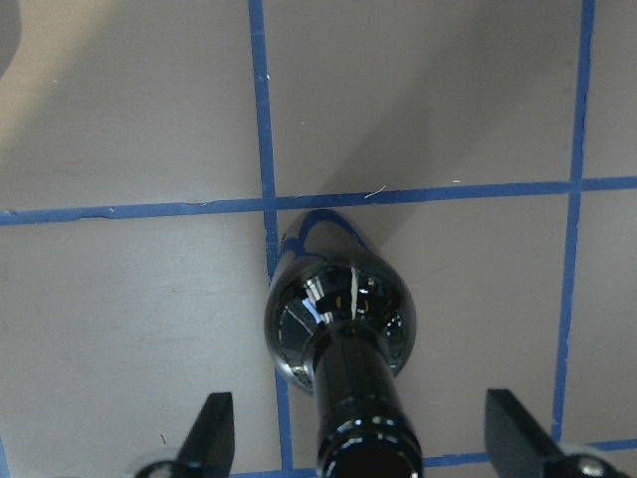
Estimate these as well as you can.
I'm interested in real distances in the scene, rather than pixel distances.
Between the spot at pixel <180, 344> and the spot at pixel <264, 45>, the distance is 239 mm.
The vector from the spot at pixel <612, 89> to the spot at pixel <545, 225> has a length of 113 mm.
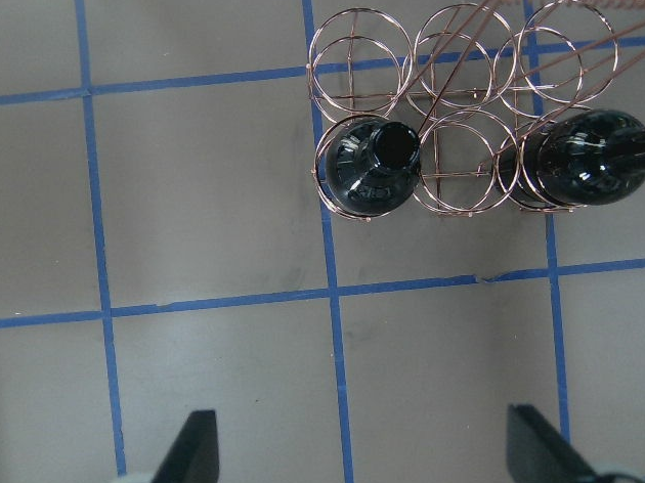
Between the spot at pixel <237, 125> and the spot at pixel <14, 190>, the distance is 248 mm.
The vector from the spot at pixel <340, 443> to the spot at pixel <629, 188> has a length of 370 mm.
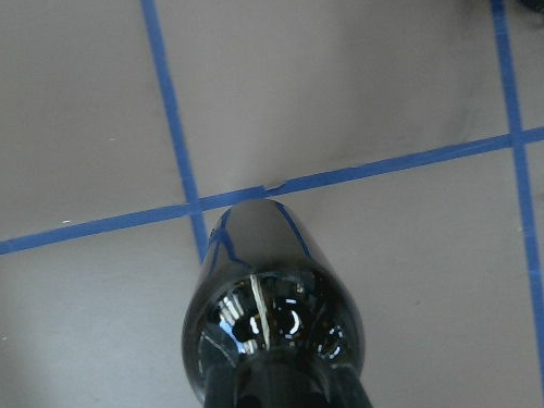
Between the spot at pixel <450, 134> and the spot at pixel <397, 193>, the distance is 57 mm.
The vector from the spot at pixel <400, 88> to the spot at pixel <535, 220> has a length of 144 mm.
